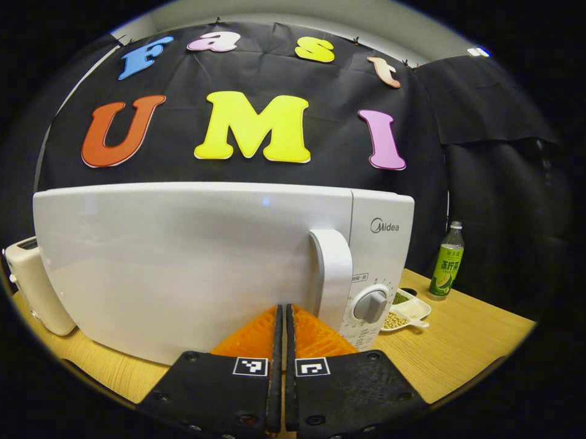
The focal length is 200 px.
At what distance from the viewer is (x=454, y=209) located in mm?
657

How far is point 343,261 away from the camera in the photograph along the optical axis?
0.114 meters

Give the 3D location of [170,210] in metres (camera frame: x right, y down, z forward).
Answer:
(-0.078, -0.007, 0.107)

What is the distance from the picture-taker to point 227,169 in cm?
48.0

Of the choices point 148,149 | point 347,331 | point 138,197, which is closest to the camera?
point 138,197

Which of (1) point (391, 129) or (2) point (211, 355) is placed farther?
(1) point (391, 129)

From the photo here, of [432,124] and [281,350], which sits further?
[432,124]

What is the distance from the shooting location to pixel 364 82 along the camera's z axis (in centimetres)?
57.3

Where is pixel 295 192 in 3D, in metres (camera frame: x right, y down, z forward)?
(0.001, -0.020, 0.125)

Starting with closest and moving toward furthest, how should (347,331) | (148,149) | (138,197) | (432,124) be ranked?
(138,197)
(347,331)
(148,149)
(432,124)

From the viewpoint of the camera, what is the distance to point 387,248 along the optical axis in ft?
0.477

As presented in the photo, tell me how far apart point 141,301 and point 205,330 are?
0.059 m

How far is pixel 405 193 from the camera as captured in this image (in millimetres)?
616

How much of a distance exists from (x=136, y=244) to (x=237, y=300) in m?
0.086

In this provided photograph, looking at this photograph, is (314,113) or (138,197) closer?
(138,197)

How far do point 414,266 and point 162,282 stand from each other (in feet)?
2.661

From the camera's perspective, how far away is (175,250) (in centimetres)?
11.1

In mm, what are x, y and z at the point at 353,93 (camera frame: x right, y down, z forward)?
(231, -538, 563)

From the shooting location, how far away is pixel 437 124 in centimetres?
66.9

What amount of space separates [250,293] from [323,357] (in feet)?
0.253

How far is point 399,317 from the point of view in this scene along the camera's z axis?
26.1 centimetres

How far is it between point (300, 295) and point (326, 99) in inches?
26.68

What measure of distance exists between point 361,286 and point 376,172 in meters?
0.536
